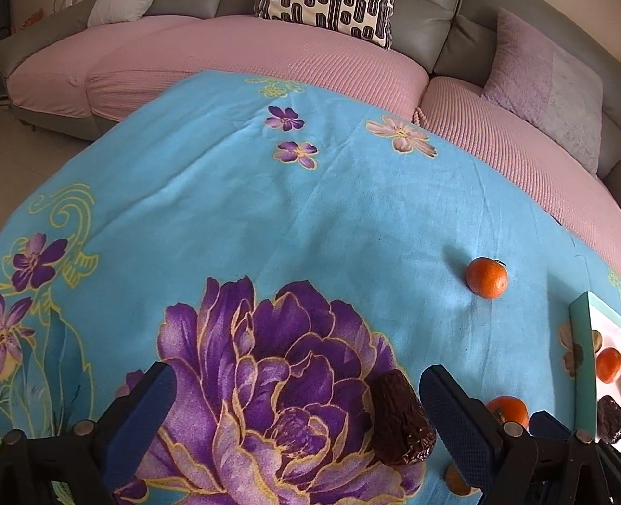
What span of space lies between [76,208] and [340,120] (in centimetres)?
27.2

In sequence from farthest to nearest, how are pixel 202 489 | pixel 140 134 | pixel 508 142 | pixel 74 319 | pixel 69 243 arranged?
pixel 508 142 > pixel 140 134 > pixel 69 243 > pixel 74 319 > pixel 202 489

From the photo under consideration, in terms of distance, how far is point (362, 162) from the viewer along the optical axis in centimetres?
26.7

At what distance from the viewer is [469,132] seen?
0.41 metres

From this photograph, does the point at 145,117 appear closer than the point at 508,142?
Yes

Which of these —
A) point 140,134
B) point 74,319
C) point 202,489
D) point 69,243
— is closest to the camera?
point 202,489

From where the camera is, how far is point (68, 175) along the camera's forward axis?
0.19 m

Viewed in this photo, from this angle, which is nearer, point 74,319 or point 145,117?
point 74,319

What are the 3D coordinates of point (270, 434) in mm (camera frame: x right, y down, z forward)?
(-19, 91, 128)

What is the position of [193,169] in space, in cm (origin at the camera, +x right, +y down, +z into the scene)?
(-9.5, -7.0, 22.3)

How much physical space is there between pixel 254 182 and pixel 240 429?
6.94 inches

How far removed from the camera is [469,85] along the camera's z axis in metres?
0.64

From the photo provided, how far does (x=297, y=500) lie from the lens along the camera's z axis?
10.9cm

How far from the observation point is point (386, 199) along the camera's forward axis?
244 millimetres

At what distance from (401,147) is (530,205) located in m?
0.19

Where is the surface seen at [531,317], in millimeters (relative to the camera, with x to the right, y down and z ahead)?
(200, 53, 207)

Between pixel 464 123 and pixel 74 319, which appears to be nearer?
pixel 74 319

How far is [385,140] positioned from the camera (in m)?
0.30

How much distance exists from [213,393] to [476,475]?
12.6cm

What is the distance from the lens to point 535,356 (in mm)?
184

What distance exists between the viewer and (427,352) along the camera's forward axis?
0.17 meters

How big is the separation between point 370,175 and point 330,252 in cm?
9.8

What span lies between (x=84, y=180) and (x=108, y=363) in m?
0.16
